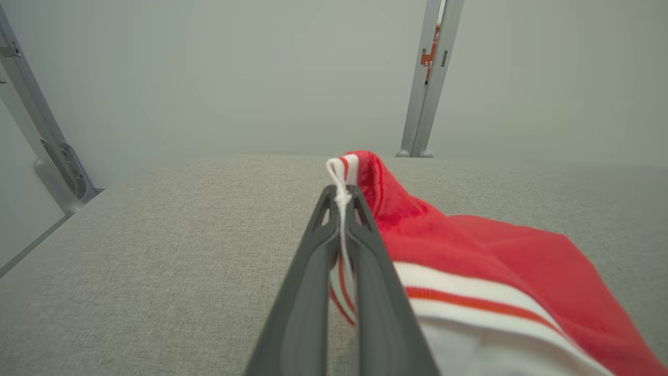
I need the actual distance from the spot at pixel <308, 84> to the spot at pixel <502, 103>, not the on-screen one.
Options: 233 millimetres | 496 millimetres | 2239 millimetres | 1054 millimetres
=> 496 millimetres
The spot at pixel <179, 275> is how far from the camera?
Options: 210 millimetres | 346 millimetres | 127 millimetres
=> 210 millimetres
What's the depth to the spot at pixel <502, 103>?
Options: 642 millimetres | 1334 millimetres
=> 642 millimetres
How far away does the spot at pixel <225, 253> sit from the point where this was shot?
Options: 566 millimetres | 229 millimetres | 360 millimetres | 146 millimetres
=> 229 millimetres
Give me the range from the camera to the spot at pixel <116, 195>.
Options: 316 millimetres | 1043 millimetres | 574 millimetres | 174 millimetres
=> 316 millimetres
